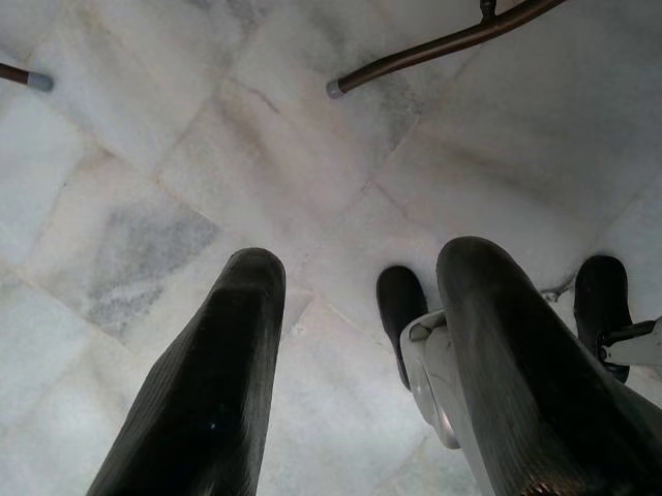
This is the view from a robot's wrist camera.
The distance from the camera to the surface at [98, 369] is 26.5 inches.
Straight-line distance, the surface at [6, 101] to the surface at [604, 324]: 38.6 inches.
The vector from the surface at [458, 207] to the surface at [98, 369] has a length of 24.6 inches.
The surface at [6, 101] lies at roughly 26.3 inches from the camera.
